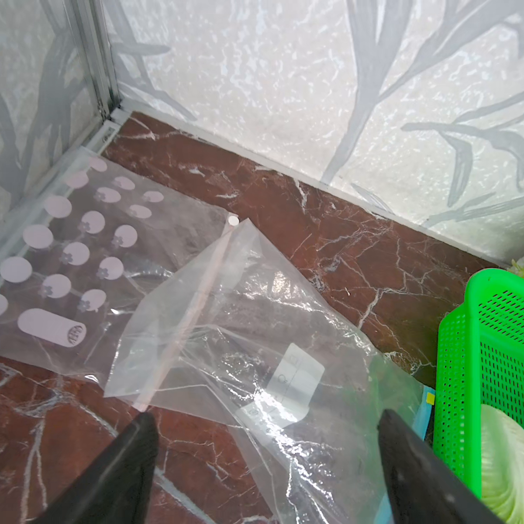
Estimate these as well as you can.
### gripper pushed 15 centimetres where it points... still short of the bag at x=238, y=350? (Y/N)
Y

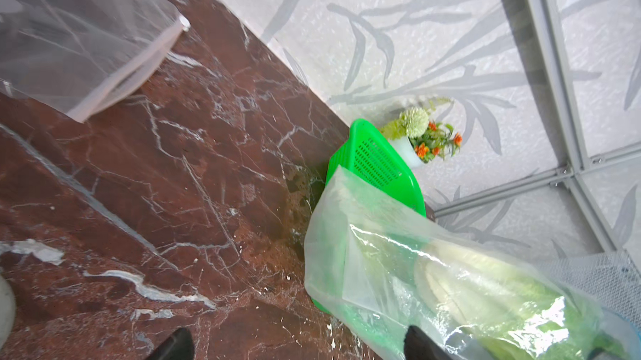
### gripper pushed 10 centimetres where it points... still short of the bag at x=71, y=50? (Y/N)
Y

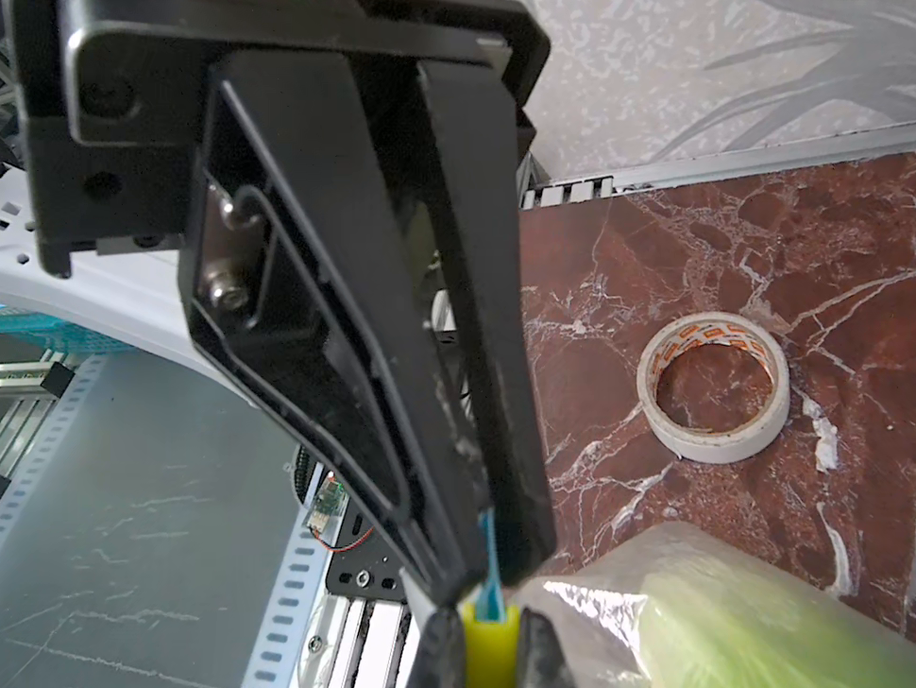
### gripper pushed 40 centimetres where it points... still short of the tape roll at x=714, y=447? (Y/N)
N

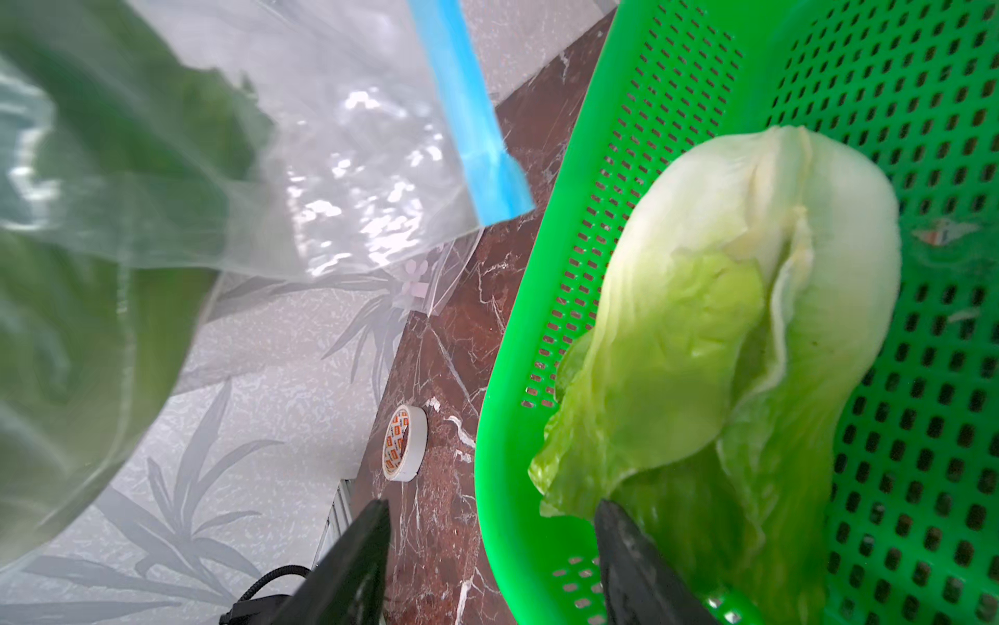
### gripper pushed 30 centimetres where it points... still short of the green basket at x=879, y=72? (Y/N)
N

